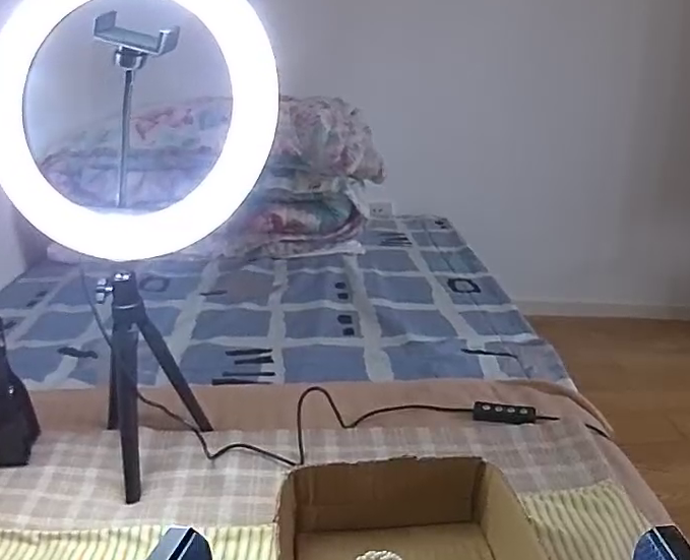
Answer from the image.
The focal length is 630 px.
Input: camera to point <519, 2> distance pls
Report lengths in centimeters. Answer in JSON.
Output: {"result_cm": 160.1}
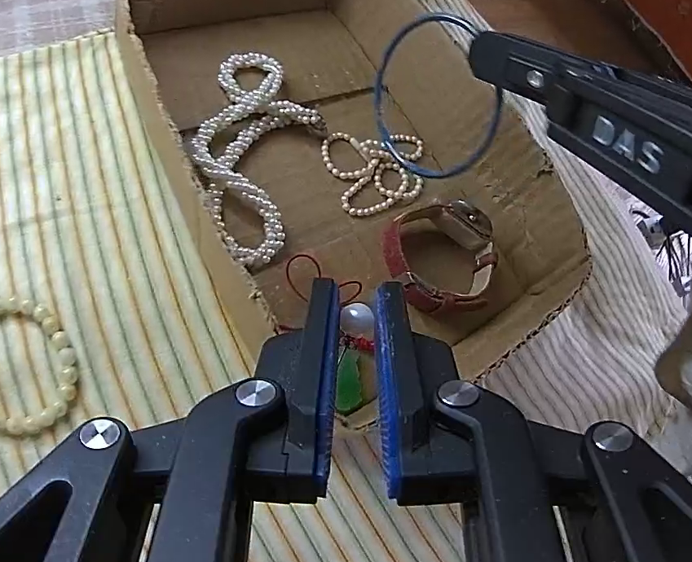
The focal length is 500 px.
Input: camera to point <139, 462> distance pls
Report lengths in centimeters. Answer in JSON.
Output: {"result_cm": 7.3}
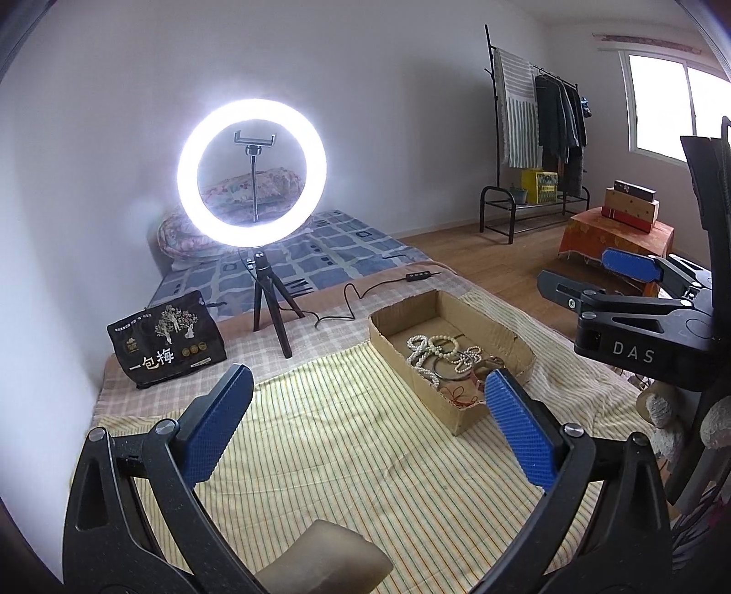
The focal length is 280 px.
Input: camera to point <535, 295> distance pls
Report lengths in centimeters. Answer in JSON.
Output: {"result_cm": 120.6}
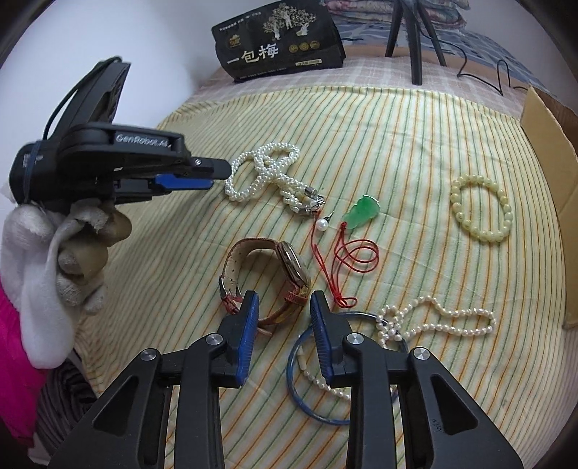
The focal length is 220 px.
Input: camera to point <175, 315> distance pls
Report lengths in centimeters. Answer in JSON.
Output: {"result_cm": 16.1}
